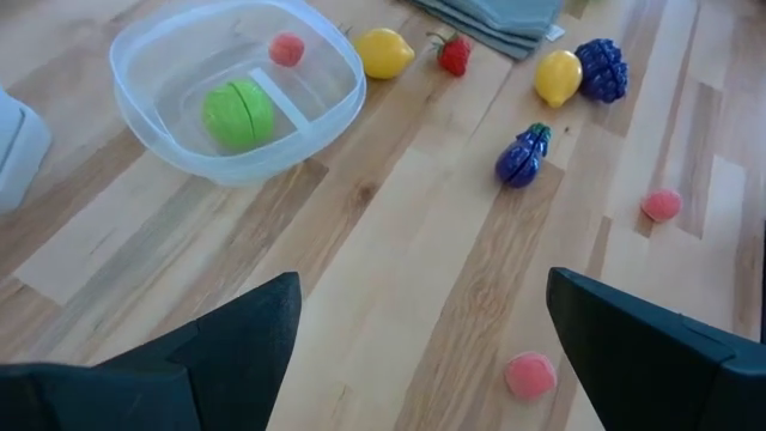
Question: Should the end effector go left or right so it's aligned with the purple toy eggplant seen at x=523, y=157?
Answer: For the purple toy eggplant seen at x=523, y=157, it's right.

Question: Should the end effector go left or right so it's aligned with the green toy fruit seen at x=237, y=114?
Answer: For the green toy fruit seen at x=237, y=114, it's left.

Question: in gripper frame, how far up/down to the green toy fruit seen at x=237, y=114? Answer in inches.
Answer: For the arm to point straight at the green toy fruit seen at x=237, y=114, its up/down shift in the gripper frame is 1.2 inches up.

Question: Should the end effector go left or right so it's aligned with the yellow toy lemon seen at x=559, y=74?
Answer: For the yellow toy lemon seen at x=559, y=74, it's right.

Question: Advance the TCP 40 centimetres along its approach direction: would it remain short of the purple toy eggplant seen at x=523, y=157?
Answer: no

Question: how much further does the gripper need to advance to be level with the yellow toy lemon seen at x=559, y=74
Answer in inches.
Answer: Roughly 11.5 inches.

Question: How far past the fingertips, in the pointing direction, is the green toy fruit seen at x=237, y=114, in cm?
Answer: 19.5 centimetres more.

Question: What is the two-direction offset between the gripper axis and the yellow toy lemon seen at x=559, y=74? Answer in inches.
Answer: In the gripper frame, pointing the fingers straight at the yellow toy lemon seen at x=559, y=74 calls for a shift of 6.0 inches right and 2.3 inches up.

